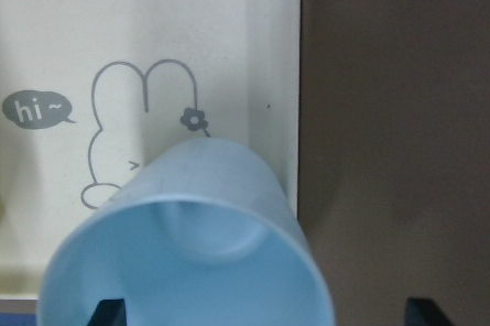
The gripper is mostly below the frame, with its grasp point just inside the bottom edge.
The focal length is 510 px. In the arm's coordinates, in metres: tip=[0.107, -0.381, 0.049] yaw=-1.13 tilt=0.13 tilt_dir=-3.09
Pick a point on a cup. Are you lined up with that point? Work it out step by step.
Cup: pixel (198, 243)
Spot straight below the gripper: (270, 296)
Error right in the picture ≈ -0.030 m
Error up in the picture ≈ -0.002 m
Picture right, in the arm's axes = (cos(yaw), sin(yaw)) = (cos(-1.13), sin(-1.13)) = (0.427, -0.904)
Picture up, in the arm's axes = (-sin(yaw), cos(yaw)) = (0.904, 0.427)
Move = error right × picture right + error up × picture up = -0.030 × (0.427, -0.904) + (-0.002) × (0.904, 0.427) = (-0.015, 0.026) m
Target = tip + move = (0.107, -0.381) + (-0.015, 0.026) = (0.092, -0.355) m
Distance to move = √((-0.015)² + 0.026²) = 0.030 m
Lined up (within 0.02 m)? 0.030 ≥ 0.02, so no
